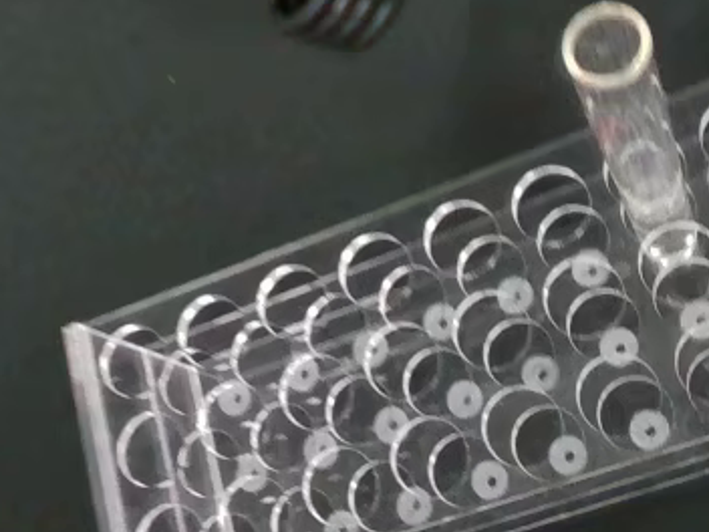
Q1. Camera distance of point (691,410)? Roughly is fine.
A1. ~0.35 m.

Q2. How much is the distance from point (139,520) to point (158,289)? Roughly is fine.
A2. ~0.10 m.

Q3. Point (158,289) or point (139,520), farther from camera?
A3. Point (158,289).

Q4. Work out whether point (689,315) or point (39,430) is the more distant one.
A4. Point (39,430).

